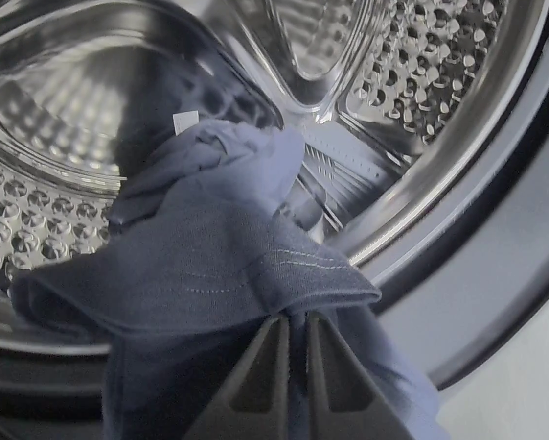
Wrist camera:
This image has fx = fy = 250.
Question: Judge whether pixel (303, 6) lies more than 5 inches away from the camera. True or false?
Answer: True.

Question: Quick one: pixel (211, 79) or pixel (145, 22), which is farther out from the camera?
Answer: pixel (211, 79)

Question: Depth to pixel (113, 77), please. Report lengths in inches. Number only.
Answer: 8.1

